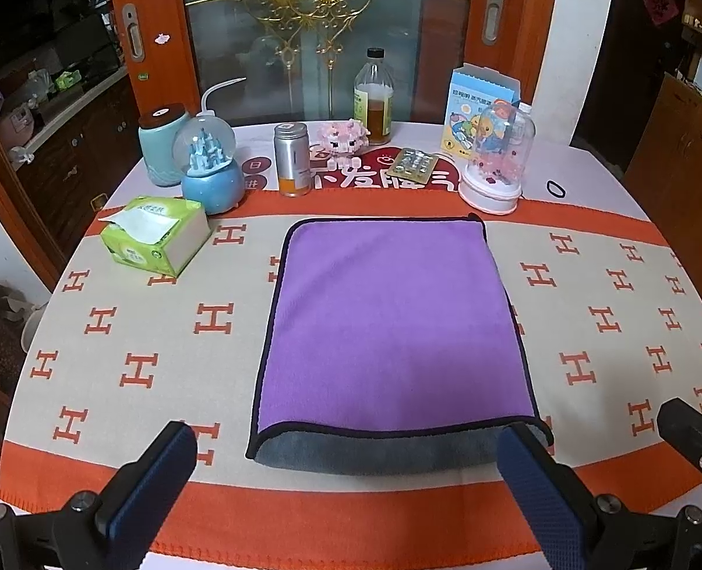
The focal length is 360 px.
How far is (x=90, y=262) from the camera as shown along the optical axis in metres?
0.468

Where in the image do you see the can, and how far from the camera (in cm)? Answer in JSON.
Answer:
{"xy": [290, 159], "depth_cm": 51.1}

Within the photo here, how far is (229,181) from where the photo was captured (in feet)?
1.651

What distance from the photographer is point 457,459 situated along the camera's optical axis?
291mm

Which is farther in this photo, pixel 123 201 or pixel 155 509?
pixel 123 201

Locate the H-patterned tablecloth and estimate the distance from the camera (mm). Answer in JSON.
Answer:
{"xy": [140, 337], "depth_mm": 380}

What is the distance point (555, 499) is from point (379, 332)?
1.050 ft

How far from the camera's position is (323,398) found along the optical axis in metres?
0.337

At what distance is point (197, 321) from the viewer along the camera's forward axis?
1.306 feet

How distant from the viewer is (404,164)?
62.4cm

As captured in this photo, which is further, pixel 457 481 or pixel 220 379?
pixel 220 379

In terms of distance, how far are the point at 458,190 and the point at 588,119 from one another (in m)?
3.186

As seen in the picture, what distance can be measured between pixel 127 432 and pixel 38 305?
55.56 inches

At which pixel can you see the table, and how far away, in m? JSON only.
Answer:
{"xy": [637, 220], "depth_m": 0.592}

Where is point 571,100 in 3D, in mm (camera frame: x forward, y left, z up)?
(707, -561, 492)

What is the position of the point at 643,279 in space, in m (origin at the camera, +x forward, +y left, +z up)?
(0.473, -0.510, 0.026)

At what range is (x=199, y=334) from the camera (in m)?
0.386

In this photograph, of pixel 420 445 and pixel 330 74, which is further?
pixel 330 74

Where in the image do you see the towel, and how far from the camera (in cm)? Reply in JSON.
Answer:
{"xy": [391, 325], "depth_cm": 39.5}

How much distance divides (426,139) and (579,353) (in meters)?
0.531

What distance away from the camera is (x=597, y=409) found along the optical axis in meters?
0.330
